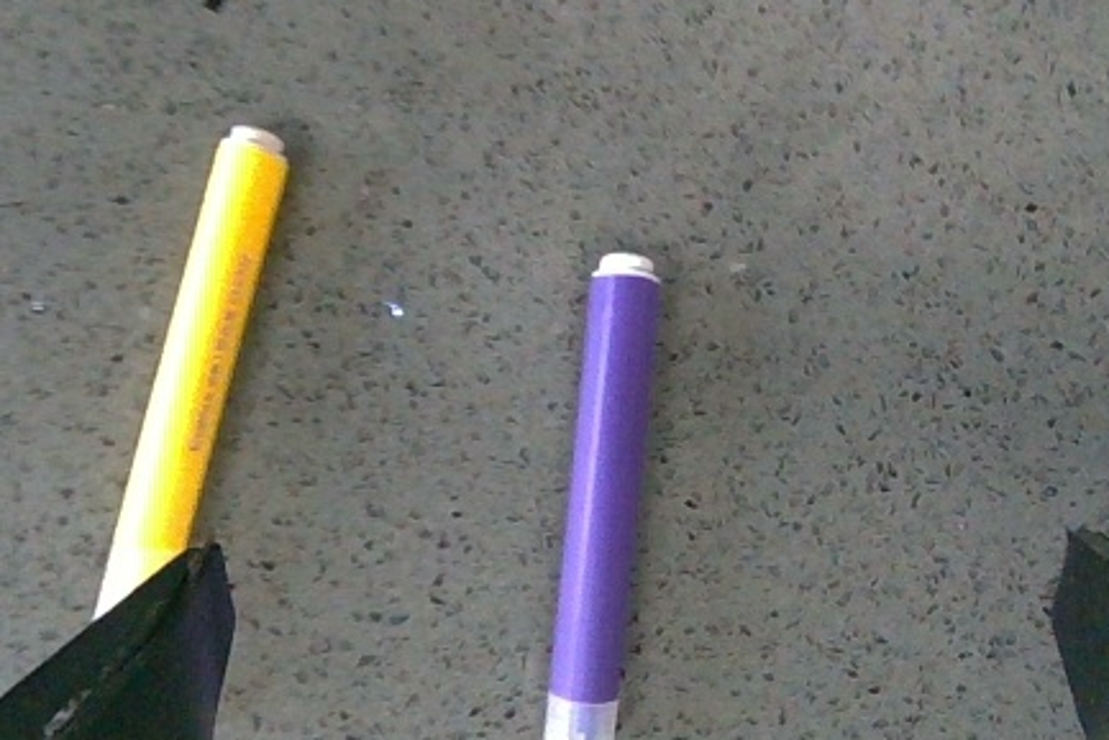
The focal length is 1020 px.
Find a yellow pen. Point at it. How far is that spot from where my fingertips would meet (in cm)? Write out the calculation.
Where the fingertips would meet: pixel (621, 577), depth ~ 10.2 cm
Yellow pen: pixel (203, 352), depth ~ 22.7 cm
Forward = object depth - fingertip depth = 22.7 - 10.2 = 12.5 cm
Right of the fingertips ~ -8.2 cm
Down from the fingertips ~ -2.4 cm
Total distance = sqrt(forward**2 + right**2 + down**2) = sqrt(12.5**2 + (-8.2)**2 + (-2.4)**2) = 15.1 cm
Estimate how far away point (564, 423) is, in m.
0.235
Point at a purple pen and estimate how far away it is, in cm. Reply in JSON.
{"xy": [608, 503], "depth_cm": 22.3}
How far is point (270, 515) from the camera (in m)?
0.234
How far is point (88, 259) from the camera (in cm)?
24.3
